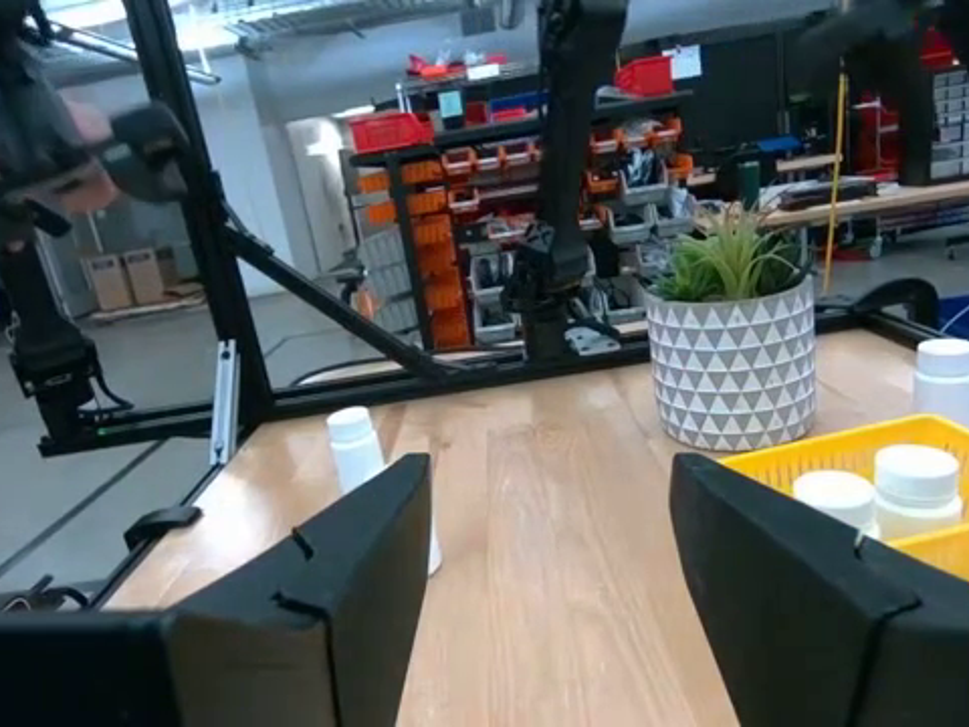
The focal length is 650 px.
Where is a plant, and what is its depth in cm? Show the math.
Location: (731, 265)
Edges: (670, 266), (789, 242)
Size in pixels = sqrt((789 - 670)^2 + (266 - 242)^2) = 121 px
Physical size ≈ 9.2 cm
Distance from the camera = focal length * physical size / size in pixels = 650 * 9.2 / 121 = 49.4 cm
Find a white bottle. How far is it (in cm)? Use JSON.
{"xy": [947, 376], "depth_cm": 47.6}
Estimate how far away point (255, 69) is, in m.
4.77
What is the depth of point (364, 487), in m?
0.09
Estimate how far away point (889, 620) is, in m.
0.06
